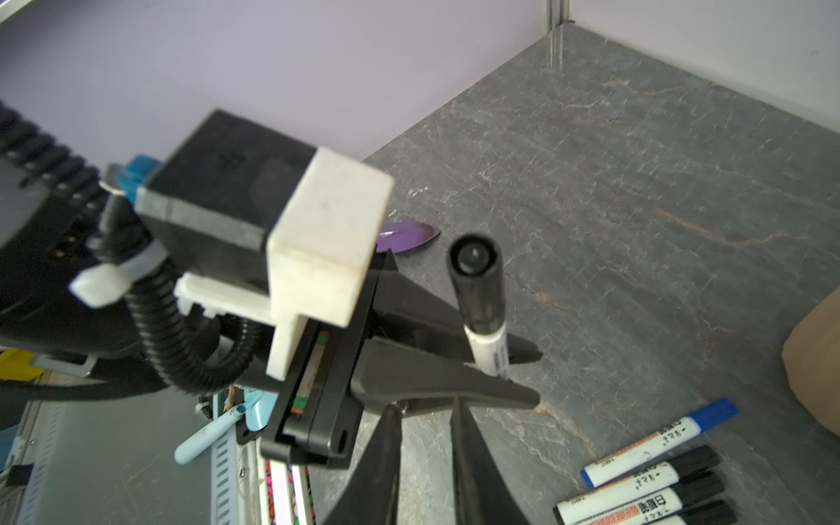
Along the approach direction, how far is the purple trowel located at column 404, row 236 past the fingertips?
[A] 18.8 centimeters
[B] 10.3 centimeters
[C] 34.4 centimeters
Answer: C
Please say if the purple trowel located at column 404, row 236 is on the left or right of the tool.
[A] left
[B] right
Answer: A
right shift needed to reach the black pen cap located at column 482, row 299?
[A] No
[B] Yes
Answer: B
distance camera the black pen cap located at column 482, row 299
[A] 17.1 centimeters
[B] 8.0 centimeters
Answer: B
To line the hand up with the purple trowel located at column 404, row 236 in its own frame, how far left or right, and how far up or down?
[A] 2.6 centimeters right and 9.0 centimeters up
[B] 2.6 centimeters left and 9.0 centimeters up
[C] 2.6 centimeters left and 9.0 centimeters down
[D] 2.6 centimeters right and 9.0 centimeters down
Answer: C
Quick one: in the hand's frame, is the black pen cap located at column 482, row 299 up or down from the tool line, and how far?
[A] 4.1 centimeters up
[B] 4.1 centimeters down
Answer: A
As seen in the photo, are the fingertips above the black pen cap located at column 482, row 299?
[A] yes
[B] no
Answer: B
